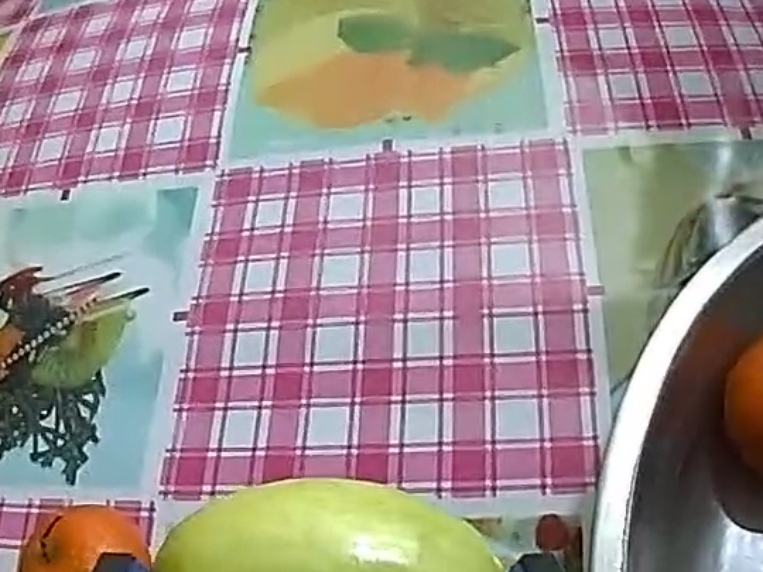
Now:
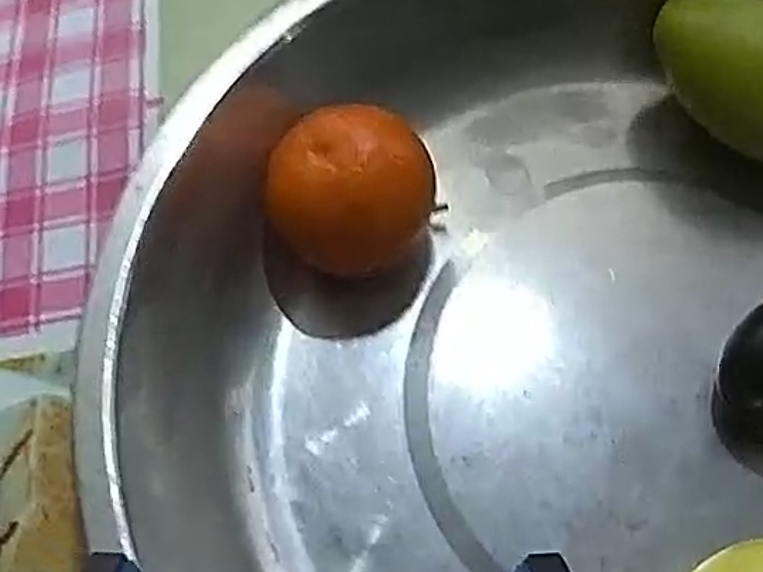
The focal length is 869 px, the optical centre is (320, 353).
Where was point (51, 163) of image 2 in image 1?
[498, 333]
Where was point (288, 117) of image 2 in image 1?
[744, 333]
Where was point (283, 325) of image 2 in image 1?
[722, 517]
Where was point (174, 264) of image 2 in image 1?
[660, 458]
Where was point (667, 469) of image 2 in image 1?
out of view
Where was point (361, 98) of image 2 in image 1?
out of view
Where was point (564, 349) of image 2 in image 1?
out of view
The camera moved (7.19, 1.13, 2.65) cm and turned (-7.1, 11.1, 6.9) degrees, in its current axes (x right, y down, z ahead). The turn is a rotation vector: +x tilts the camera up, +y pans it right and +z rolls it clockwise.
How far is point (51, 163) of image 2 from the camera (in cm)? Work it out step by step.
In image 1: (498, 333)
Lens distortion: too large to triangulate
Depth by eye ≈ 22.0 cm
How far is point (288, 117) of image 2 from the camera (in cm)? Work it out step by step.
In image 1: (744, 333)
Lens distortion: too large to triangulate
Depth by eye ≈ 19.2 cm
